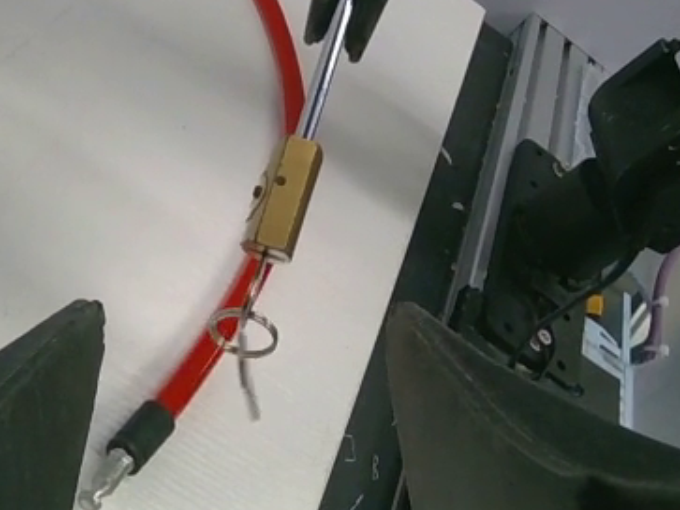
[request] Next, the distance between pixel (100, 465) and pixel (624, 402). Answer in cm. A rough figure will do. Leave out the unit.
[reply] 33
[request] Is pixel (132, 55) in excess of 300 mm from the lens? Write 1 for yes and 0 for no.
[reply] 1
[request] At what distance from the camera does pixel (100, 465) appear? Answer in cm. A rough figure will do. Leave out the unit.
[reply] 27
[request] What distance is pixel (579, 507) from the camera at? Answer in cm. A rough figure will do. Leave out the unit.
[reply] 7
